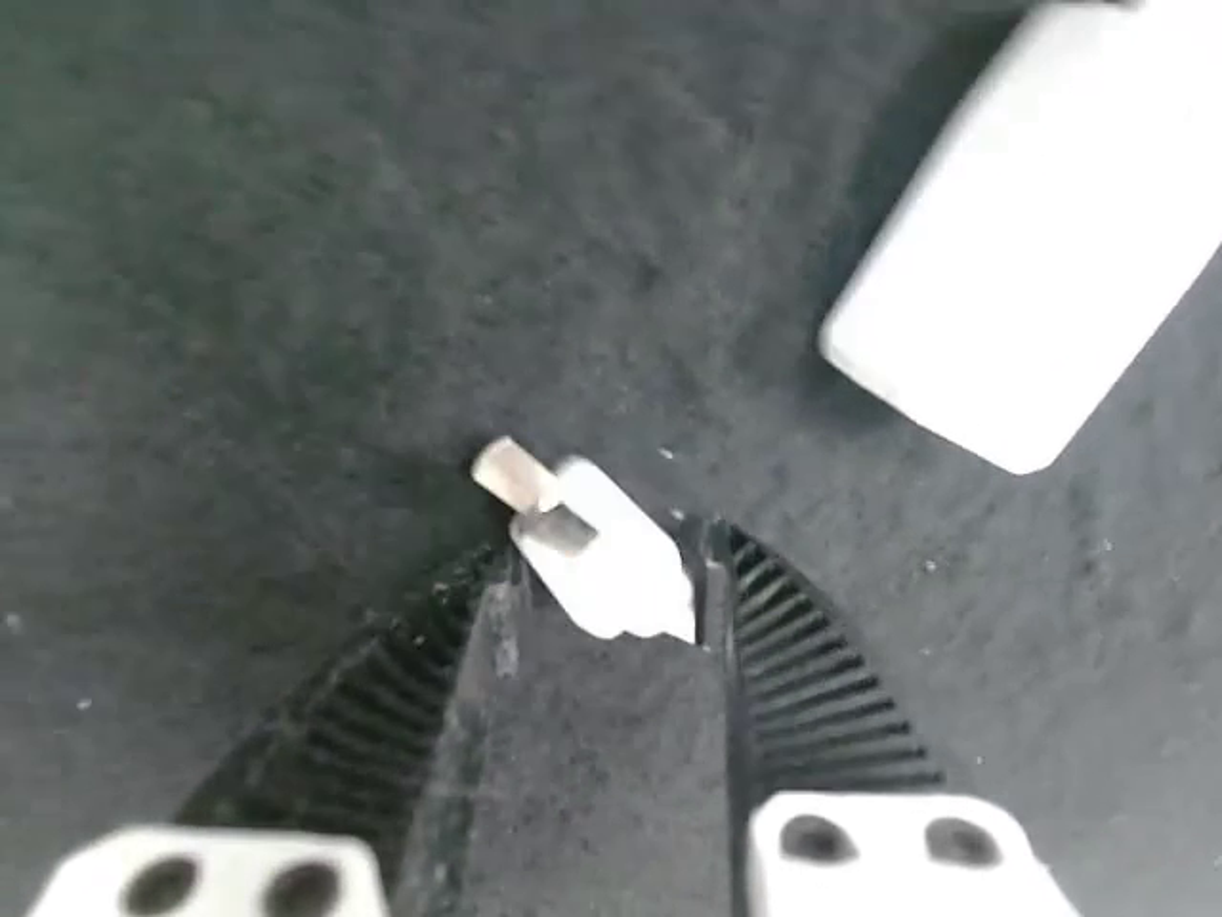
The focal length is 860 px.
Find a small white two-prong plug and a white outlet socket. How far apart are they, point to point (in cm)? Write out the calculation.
Small white two-prong plug: at (606, 549), depth ~ 11.5 cm
White outlet socket: at (1020, 256), depth ~ 10.3 cm
Difference in the image plane ~ 6.1 cm
Depth difference = 11.5 - 10.3 = 1.2 cm
Total distance = sqrt(difference in the image plane**2 + depth difference**2) = sqrt(6.1**2 + 1.2**2) = 6.2 cm
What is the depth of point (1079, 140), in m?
0.098
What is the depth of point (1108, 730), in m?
0.219
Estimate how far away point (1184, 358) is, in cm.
14.8
